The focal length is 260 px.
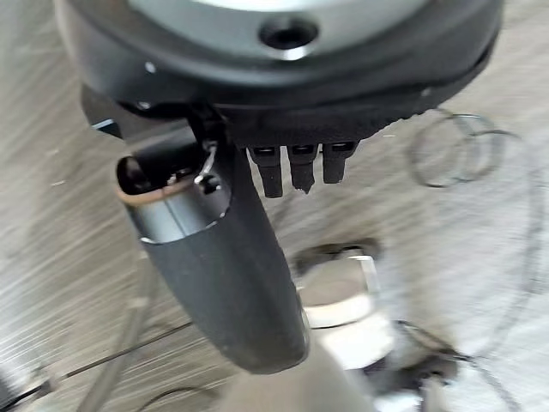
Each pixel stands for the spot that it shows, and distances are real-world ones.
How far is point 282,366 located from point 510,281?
69.5cm

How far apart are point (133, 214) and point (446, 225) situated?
0.67m

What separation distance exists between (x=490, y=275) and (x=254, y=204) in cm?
71.3

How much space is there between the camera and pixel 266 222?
86mm

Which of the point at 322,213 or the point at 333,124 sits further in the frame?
the point at 322,213

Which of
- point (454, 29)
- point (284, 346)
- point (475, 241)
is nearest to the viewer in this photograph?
point (454, 29)

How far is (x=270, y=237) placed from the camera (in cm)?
8.9

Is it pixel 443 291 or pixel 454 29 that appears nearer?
pixel 454 29

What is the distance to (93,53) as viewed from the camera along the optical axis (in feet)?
0.15

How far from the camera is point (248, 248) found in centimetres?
7.7

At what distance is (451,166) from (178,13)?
0.66m

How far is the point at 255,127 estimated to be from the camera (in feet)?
0.22

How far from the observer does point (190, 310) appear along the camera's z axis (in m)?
0.09

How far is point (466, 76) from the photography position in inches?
2.19

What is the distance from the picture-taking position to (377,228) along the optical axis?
0.61 m

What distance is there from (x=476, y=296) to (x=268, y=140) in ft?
2.37

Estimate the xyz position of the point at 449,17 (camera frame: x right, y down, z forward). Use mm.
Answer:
(31, -35, 45)

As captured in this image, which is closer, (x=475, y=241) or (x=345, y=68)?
(x=345, y=68)

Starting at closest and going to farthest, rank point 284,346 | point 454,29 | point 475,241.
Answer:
point 454,29 → point 284,346 → point 475,241

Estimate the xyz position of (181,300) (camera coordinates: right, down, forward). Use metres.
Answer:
(-0.030, 0.028, 0.083)

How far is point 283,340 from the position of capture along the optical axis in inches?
4.14

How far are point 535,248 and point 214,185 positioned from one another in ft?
2.50

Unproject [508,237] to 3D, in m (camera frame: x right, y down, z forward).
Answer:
(0.514, 0.048, 0.561)
